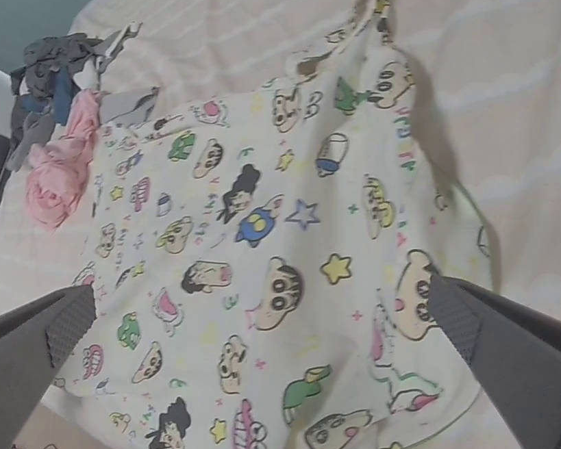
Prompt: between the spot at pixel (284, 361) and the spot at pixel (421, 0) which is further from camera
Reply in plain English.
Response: The spot at pixel (421, 0) is the more distant one.

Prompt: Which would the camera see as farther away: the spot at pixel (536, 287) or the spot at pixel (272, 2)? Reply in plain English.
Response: The more distant is the spot at pixel (272, 2).

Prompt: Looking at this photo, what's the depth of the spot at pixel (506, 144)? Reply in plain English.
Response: 231 mm or so.

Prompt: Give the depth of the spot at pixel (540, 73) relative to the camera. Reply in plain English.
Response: 215 mm.

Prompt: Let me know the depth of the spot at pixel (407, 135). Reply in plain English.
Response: 228 mm.

